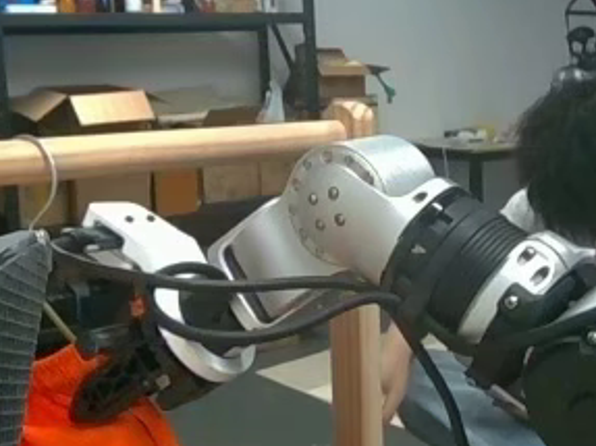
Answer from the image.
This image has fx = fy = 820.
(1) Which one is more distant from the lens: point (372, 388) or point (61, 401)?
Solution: point (372, 388)
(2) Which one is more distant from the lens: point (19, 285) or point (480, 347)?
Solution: point (480, 347)
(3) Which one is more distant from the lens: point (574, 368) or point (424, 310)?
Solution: point (424, 310)
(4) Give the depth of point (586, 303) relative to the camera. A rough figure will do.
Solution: around 326 mm
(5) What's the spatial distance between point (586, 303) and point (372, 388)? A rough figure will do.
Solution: around 381 mm
